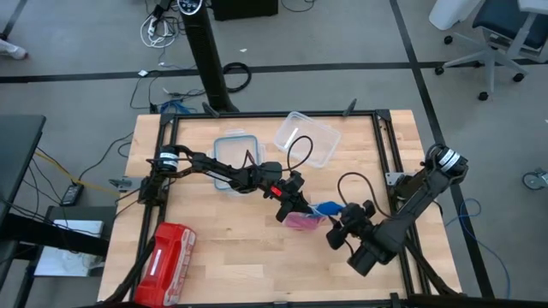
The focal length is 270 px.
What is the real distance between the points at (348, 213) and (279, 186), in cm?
22.4
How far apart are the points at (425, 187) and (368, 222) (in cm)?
19.8
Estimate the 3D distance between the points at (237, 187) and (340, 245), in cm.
35.2
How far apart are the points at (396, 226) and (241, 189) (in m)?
0.45
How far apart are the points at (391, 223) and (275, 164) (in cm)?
35.1
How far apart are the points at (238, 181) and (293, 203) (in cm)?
18.3
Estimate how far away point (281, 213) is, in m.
0.81
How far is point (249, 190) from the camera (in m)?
0.86
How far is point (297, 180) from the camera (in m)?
0.84
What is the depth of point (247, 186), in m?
0.85
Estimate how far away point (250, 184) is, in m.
0.86
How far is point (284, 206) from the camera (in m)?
0.80
